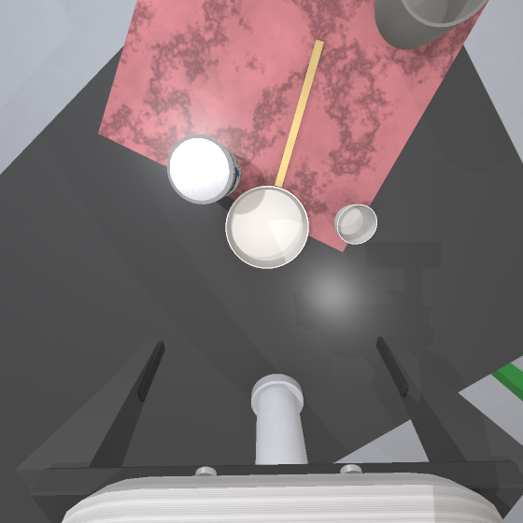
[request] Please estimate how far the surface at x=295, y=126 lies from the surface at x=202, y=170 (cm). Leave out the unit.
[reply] 16.7
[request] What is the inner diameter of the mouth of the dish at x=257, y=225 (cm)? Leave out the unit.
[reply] 11.2
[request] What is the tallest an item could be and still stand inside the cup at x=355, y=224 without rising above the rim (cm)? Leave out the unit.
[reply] 3.5
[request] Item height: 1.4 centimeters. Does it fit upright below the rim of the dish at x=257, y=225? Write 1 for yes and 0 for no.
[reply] 1
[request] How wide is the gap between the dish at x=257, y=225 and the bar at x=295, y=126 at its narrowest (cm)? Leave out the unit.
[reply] 0.5
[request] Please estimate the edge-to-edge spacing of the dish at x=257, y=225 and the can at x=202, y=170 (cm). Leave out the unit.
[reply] 1.0
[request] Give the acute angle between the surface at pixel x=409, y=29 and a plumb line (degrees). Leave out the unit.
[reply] 5
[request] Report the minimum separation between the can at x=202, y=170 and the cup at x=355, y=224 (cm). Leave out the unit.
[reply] 13.9
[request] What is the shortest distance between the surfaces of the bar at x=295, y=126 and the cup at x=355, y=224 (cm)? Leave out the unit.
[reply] 8.5
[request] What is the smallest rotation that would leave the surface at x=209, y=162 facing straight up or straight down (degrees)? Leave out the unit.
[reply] 0
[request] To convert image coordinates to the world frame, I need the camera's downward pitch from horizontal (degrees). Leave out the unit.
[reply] 74
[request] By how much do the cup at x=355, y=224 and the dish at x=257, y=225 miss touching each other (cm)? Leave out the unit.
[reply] 3.6
